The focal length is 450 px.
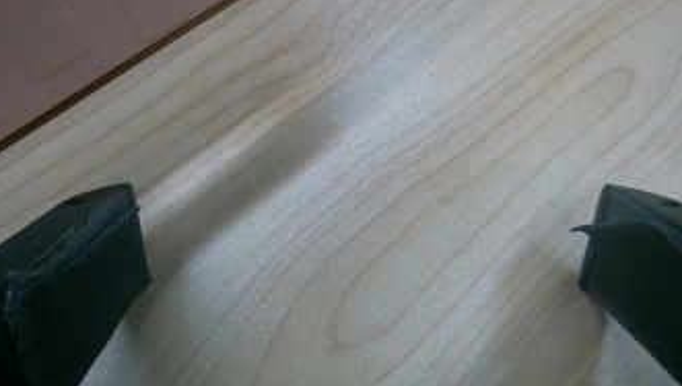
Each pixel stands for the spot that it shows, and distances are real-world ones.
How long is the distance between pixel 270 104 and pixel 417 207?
44 millimetres

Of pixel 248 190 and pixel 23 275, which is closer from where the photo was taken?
pixel 23 275

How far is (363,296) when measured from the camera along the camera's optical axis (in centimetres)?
9.3

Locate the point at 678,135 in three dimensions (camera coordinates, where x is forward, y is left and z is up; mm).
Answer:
(113, -84, 14)

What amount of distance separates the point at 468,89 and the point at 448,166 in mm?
23

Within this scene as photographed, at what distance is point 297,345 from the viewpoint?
0.291 ft

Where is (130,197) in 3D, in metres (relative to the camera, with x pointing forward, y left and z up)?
(0.081, 0.038, -0.001)

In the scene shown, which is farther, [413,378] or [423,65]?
[423,65]

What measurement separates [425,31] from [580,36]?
1.67 inches

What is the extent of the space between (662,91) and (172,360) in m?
0.135

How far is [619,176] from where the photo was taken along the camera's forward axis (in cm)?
10.7

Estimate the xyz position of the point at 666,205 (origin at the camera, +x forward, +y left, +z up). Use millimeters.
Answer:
(74, -53, -2)

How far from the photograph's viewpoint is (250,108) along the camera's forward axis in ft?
0.366

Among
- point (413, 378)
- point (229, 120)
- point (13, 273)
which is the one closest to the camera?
point (13, 273)

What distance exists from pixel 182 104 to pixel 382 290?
6.7 cm

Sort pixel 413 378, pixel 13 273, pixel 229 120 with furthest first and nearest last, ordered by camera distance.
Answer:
pixel 229 120 > pixel 413 378 > pixel 13 273

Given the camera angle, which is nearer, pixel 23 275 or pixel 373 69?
pixel 23 275

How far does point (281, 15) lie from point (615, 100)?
0.091 meters

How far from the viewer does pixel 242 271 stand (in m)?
0.095

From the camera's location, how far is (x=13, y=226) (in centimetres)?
9.7

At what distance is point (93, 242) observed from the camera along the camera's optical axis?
0.067 meters

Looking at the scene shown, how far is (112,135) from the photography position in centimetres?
10.7

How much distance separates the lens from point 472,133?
111mm
